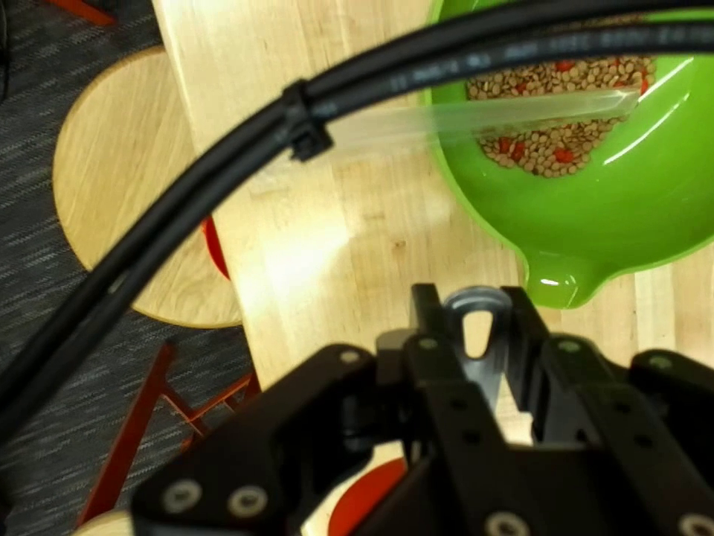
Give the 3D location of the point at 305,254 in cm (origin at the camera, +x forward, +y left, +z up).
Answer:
(35.2, 3.3, 0.8)

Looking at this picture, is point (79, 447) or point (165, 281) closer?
point (165, 281)

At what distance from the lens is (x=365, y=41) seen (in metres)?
0.316

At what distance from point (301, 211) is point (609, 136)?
0.194 meters

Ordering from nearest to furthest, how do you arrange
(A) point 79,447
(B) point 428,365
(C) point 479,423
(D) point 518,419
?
(C) point 479,423
(B) point 428,365
(D) point 518,419
(A) point 79,447

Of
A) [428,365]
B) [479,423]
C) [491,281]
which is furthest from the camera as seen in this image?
[491,281]

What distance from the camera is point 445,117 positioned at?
0.242m

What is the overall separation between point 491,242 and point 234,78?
0.614 feet

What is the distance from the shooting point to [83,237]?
66.8 cm

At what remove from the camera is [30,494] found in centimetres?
158.4

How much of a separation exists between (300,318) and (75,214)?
431 millimetres

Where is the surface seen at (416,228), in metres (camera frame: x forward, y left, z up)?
(0.348, -0.038, 0.026)

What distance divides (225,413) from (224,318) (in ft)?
2.707

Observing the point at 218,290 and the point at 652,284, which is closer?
the point at 652,284

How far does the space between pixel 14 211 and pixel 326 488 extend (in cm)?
150.2

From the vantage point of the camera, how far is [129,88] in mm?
627

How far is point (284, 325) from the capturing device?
0.366 meters

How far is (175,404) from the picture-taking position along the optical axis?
4.263 ft

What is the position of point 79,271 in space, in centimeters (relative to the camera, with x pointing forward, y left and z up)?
(139.0, 69.6, -0.8)

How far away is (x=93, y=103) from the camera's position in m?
0.627

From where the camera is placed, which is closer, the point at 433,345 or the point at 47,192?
the point at 433,345

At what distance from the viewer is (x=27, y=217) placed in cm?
135.8

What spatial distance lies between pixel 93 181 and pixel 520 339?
630 millimetres
